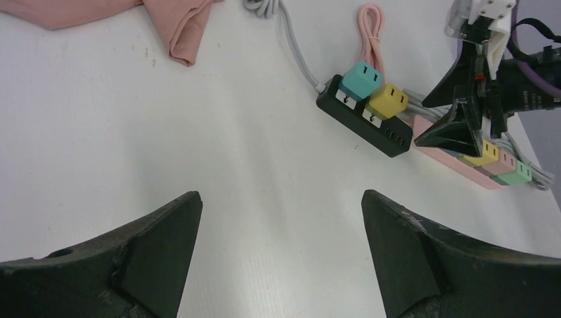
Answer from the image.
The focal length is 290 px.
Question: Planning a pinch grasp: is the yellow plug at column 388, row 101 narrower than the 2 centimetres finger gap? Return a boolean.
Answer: false

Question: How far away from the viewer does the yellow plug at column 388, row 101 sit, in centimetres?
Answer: 39.2

